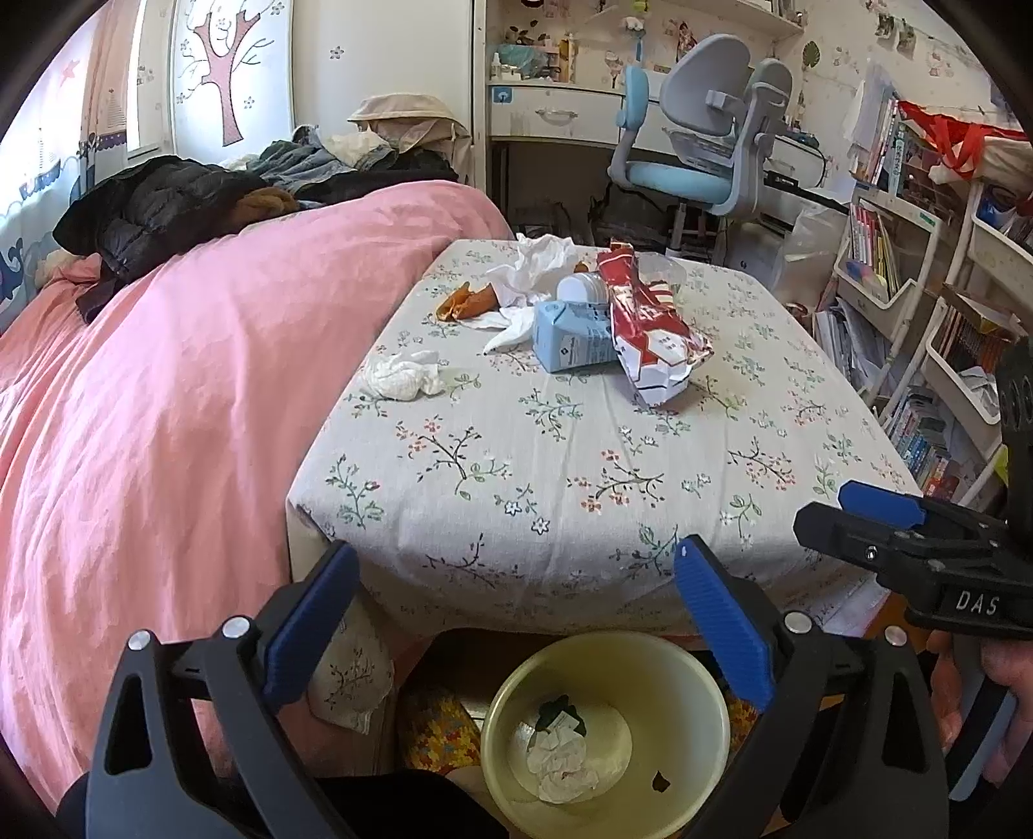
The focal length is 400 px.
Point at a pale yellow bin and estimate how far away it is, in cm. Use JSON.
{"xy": [640, 679], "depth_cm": 35.8}
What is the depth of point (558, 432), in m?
0.255
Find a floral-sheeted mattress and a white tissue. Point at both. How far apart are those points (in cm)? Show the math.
Floral-sheeted mattress: at (521, 499), depth ≈ 21.1 cm
White tissue: at (407, 374), depth ≈ 27.0 cm
Offset in the image plane ≈ 11.1 cm
Depth offset = 27.0 - 21.1 = 5.9 cm
Total distance = √(offset in the image plane² + depth offset²) = √(11.1² + 5.9²) = 12.6 cm
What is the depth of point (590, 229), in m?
1.472
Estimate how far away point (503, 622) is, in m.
0.263
